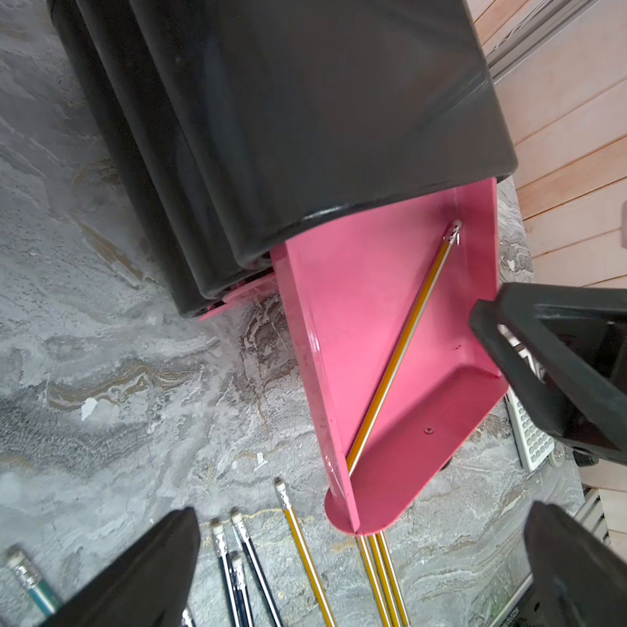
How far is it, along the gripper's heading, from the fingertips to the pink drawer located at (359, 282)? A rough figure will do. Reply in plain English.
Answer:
Along where the gripper points, the separation between its tips and the pink drawer located at (359, 282) is 5 inches.
